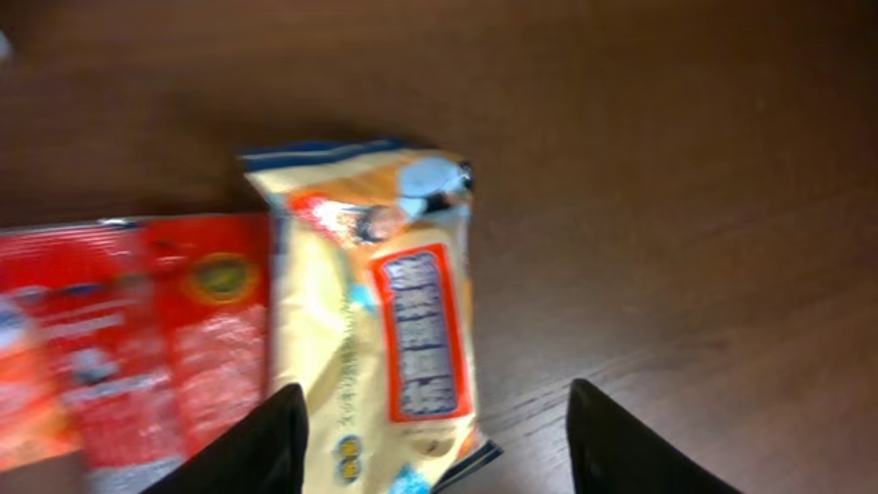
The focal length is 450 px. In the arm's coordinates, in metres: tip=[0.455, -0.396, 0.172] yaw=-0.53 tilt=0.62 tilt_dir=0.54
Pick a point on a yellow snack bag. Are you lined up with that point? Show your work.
Yellow snack bag: pixel (371, 199)
Spot straight below the gripper: (349, 333)
Offset right in the image: about 0.005 m
Offset up in the image: about 0.065 m
Image right, in the arm's axes = (cos(yaw), sin(yaw)) = (cos(-0.53), sin(-0.53)) = (0.863, -0.506)
Image up, in the arm's axes = (-sin(yaw), cos(yaw)) = (0.506, 0.863)
Move = offset right * image right + offset up * image up = 0.005 * (0.863, -0.506) + 0.065 * (0.506, 0.863) = (0.037, 0.054) m
Target = tip + move = (0.455, -0.396) + (0.037, 0.054) = (0.492, -0.342) m
Distance to move = sqrt(0.037^2 + 0.054^2) = 0.065 m
Lined up (within 0.02 m)? 0.065 >= 0.02, so no
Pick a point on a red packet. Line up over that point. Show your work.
Red packet: pixel (209, 249)
Spot straight below the gripper: (349, 333)
Offset right in the image: about -0.067 m
Offset up in the image: about 0.042 m
Image right, in the arm's axes = (cos(yaw), sin(yaw)) = (cos(-0.53), sin(-0.53)) = (0.863, -0.506)
Image up, in the arm's axes = (-sin(yaw), cos(yaw)) = (0.506, 0.863)
Move = offset right * image right + offset up * image up = -0.067 * (0.863, -0.506) + 0.042 * (0.506, 0.863) = (-0.037, 0.070) m
Target = tip + move = (0.455, -0.396) + (-0.037, 0.070) = (0.418, -0.326) m
Distance to move = sqrt((-0.037)^2 + 0.070^2) = 0.079 m
Lined up before moving (within 0.02 m)? 0.079 >= 0.02, so no
